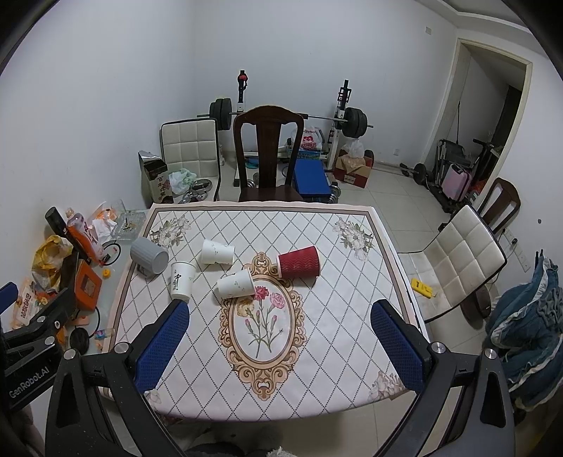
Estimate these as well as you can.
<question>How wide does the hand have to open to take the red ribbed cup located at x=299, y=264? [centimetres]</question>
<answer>7.7 centimetres</answer>
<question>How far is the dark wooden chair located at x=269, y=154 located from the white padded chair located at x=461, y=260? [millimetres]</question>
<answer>It's about 1245 millimetres.</answer>
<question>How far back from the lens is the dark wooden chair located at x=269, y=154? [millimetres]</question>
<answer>The dark wooden chair located at x=269, y=154 sits about 1252 millimetres away.</answer>
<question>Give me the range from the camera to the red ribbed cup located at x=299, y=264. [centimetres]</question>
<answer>Depth: 55.1 centimetres.</answer>
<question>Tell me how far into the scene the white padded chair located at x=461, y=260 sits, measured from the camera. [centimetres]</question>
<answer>Estimated at 80.7 centimetres.</answer>
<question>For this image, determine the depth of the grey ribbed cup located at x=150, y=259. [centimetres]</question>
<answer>Depth: 51.2 centimetres.</answer>
